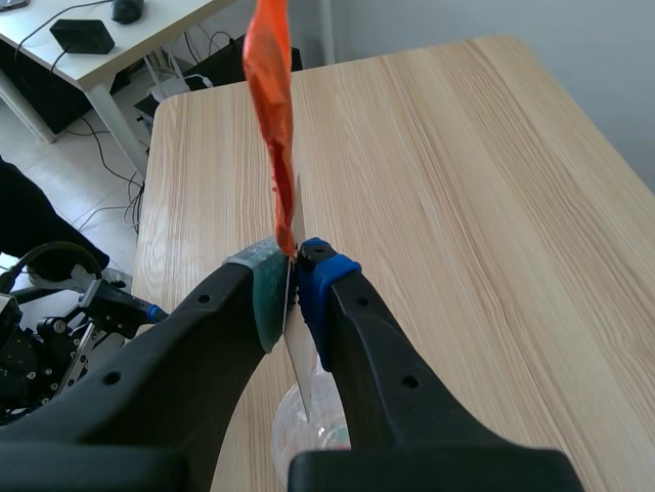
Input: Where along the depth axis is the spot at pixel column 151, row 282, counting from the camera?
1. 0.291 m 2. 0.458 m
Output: 2.
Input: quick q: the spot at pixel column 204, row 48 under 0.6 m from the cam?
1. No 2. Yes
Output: 1.
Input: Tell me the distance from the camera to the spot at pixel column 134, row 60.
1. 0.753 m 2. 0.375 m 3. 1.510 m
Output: 1.
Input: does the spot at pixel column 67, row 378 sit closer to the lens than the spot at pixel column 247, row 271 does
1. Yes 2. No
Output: 2.
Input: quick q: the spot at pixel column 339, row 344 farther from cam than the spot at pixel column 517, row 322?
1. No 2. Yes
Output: 1.
